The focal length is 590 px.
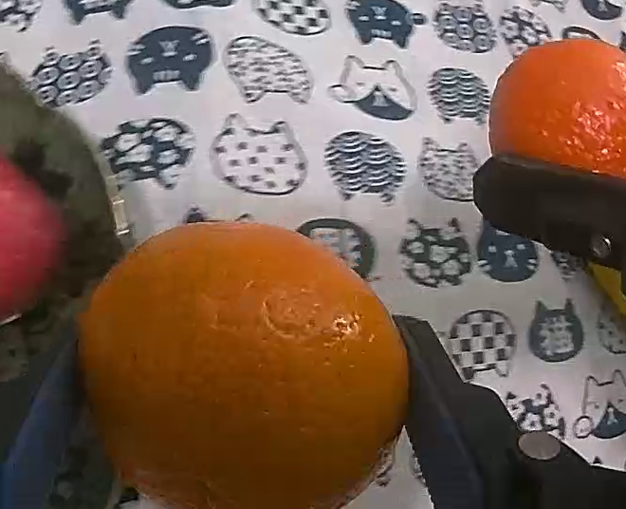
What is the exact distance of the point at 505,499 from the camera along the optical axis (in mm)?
75

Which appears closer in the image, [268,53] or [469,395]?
[469,395]

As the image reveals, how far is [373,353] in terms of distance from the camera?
0.102 metres

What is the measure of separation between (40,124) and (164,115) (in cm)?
6.2

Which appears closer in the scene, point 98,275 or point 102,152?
point 98,275

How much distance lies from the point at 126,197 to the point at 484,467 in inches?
7.35

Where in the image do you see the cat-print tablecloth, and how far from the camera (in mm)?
[287, 30], 277 mm

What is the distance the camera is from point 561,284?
29.6 cm

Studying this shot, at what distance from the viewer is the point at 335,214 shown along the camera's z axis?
257 millimetres

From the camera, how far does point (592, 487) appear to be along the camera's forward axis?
7.1 cm

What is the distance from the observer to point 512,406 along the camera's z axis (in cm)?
26.5

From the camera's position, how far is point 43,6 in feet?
0.820

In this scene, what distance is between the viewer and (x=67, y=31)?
0.250 metres

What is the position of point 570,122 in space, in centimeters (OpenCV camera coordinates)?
(5.9, -2.8, 12.1)

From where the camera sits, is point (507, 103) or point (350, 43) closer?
point (507, 103)

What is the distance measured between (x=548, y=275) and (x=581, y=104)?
0.190 metres

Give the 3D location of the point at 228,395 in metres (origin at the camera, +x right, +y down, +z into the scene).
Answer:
(-0.013, 0.022, 0.090)

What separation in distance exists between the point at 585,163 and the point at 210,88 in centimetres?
17.2
